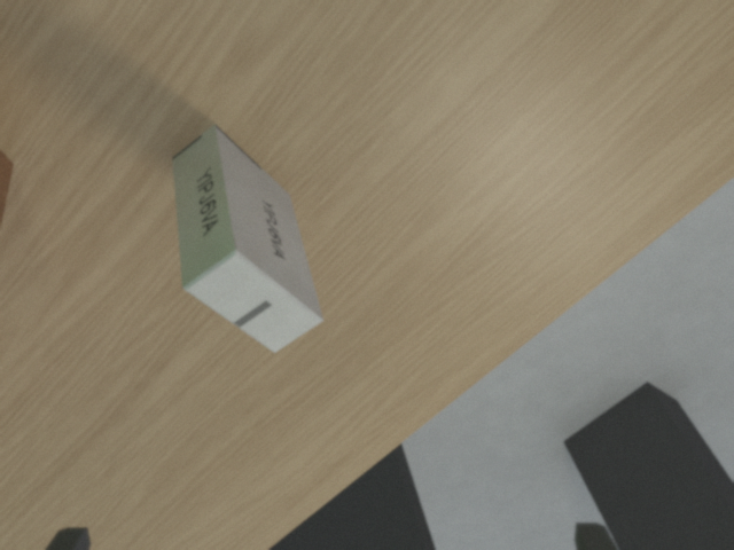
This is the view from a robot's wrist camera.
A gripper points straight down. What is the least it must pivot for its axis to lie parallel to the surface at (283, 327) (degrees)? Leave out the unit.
90
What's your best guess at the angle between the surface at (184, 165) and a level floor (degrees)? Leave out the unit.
90
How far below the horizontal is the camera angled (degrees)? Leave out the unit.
45
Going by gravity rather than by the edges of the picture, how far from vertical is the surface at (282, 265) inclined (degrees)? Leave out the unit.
0
